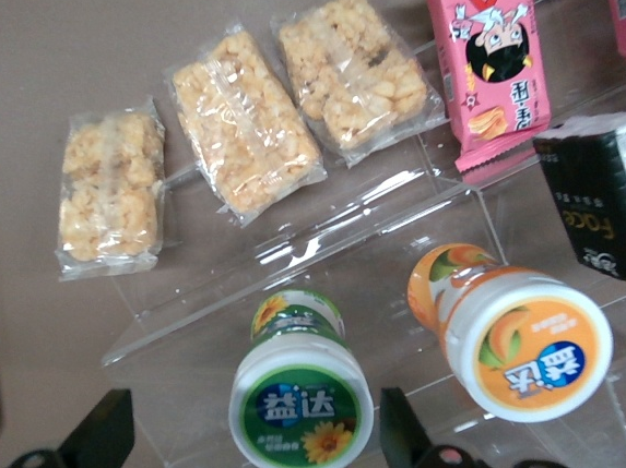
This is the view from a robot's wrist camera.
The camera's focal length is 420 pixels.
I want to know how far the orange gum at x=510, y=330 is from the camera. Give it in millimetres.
147 mm
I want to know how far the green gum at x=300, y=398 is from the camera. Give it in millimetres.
154 mm
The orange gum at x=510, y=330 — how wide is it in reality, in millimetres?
52 mm
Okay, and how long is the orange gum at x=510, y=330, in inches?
3.6 in
